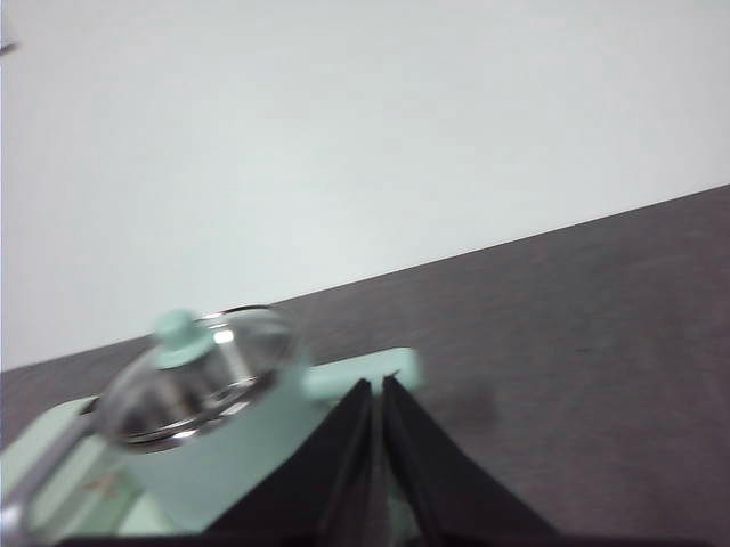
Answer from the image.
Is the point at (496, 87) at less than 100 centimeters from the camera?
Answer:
Yes.
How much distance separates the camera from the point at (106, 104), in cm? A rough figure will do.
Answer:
Around 74 centimeters.
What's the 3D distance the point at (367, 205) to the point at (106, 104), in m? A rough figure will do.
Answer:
Around 0.40 meters.
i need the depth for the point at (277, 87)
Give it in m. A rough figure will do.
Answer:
Around 0.71 meters.
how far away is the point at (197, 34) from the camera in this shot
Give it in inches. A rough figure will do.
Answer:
Around 27 inches.
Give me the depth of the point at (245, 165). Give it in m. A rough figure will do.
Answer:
Around 0.76 meters.
